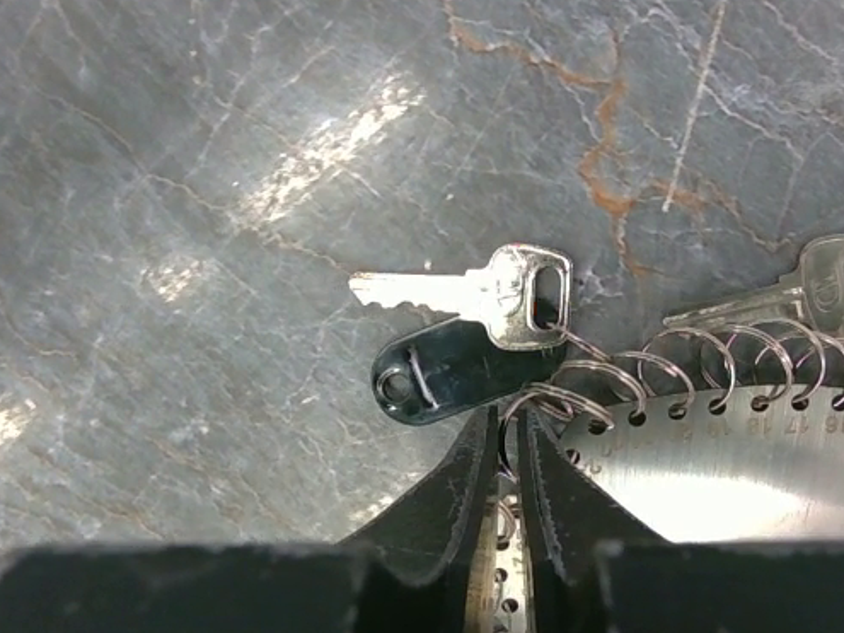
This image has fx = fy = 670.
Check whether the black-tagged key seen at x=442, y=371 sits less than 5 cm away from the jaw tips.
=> Yes.
